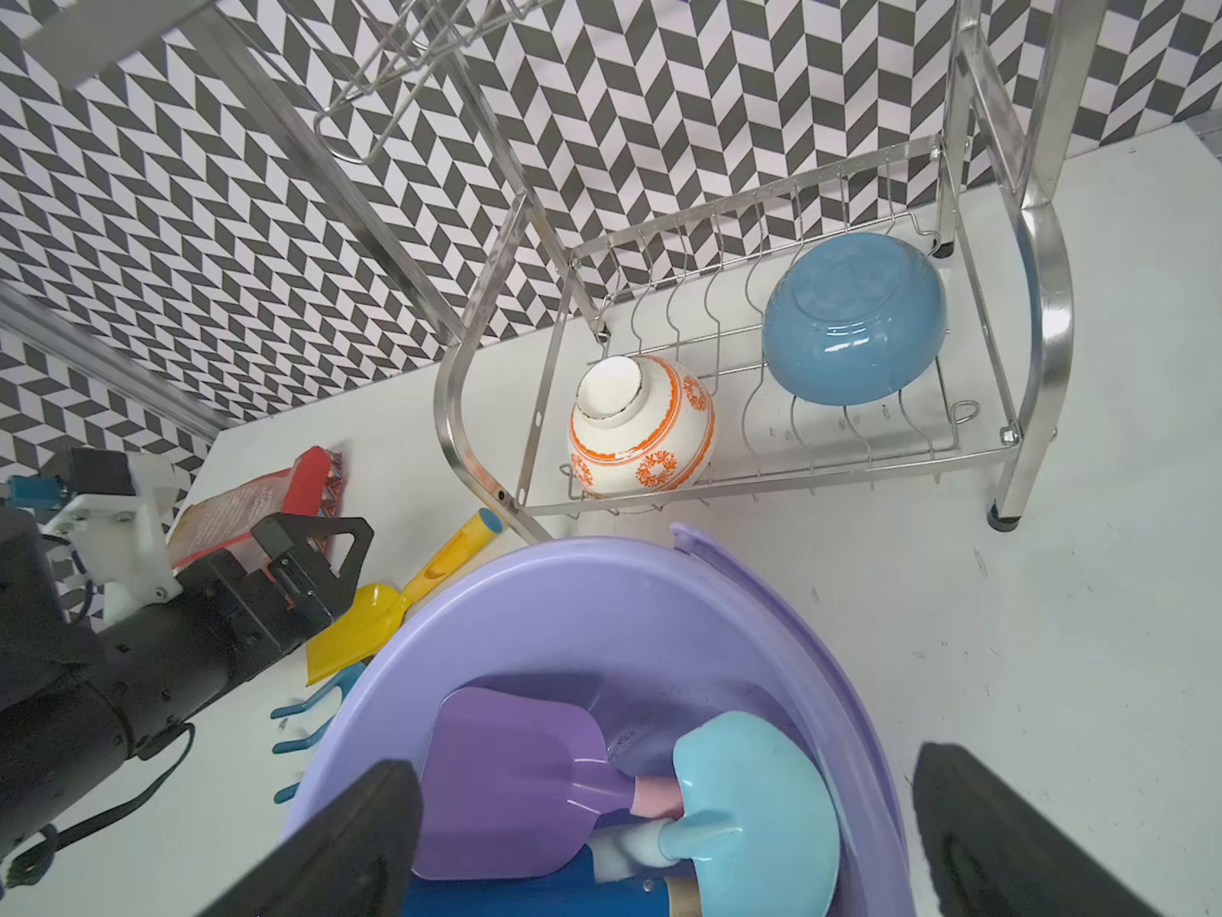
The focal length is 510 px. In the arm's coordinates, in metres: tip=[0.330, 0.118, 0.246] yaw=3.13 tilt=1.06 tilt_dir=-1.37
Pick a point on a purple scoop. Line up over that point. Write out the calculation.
Purple scoop: pixel (512, 770)
Spot straight below the gripper: (755, 803)
Gap right in the image ≈ -0.109 m
Gap up in the image ≈ 0.012 m
Image right, in the arm's axes = (cos(yaw), sin(yaw)) = (cos(3.13), sin(3.13)) = (-1.000, 0.012)
Image up, in the arm's axes = (-sin(yaw), cos(yaw)) = (-0.012, -1.000)
Move = gap right · image right + gap up · image up = -0.109 · (-1.000, 0.012) + 0.012 · (-0.012, -1.000) = (0.109, -0.013) m
New position = tip + move = (0.330, 0.118) + (0.109, -0.013) = (0.439, 0.105) m
Distance to move = √(0.109² + (-0.013)²) = 0.110 m
Lined up before moving (within 0.02 m)? 0.110 ≥ 0.02, so no
